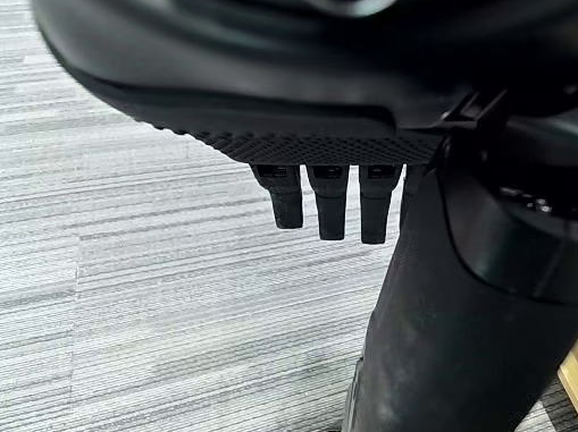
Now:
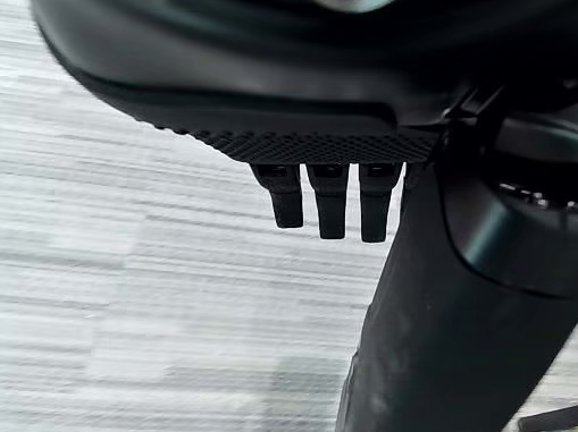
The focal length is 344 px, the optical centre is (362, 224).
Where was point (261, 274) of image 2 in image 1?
[214, 260]
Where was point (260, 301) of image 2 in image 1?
[221, 283]
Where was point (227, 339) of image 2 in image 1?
[200, 325]
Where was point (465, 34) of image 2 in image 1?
on the gripper
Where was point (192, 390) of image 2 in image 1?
[181, 378]
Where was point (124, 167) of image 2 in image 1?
[40, 197]
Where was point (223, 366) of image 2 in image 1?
[203, 349]
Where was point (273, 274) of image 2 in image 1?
[225, 257]
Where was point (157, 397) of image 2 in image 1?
[149, 393]
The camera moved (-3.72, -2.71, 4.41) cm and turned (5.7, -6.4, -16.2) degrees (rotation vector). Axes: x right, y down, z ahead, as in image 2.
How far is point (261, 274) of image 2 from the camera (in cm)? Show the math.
Match in image 1: (214, 260)
Lens distortion: small
With the camera's turn undone = (214, 260) rotated by (-5.7, 6.4, 16.2) degrees = (247, 256)
Disparity in y = 256 - 274 = -18 px
Pixels from centre = 256 - 224 = 32 px
Depth = (focal length * move down - pixels from centre * move ahead) / disparity = (344 * (-2.71) - 32 * 4.41) / (-18) = (-932.24 - 141.12) / (-18) = -1073.36 / (-18) = 59.6 cm
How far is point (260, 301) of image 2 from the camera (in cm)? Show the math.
Match in image 1: (221, 283)
Lens distortion: small
With the camera's turn undone = (221, 283) rotated by (-5.7, 6.4, 16.2) degrees = (247, 280)
Disparity in y = 280 - 301 = -21 px
Pixels from centre = 280 - 224 = 56 px
Depth = (focal length * move down - pixels from centre * move ahead) / disparity = (344 * (-2.71) - 56 * 4.41) / (-21) = (-932.24 - 246.96) / (-21) = -1179.2 / (-21) = 56.2 cm
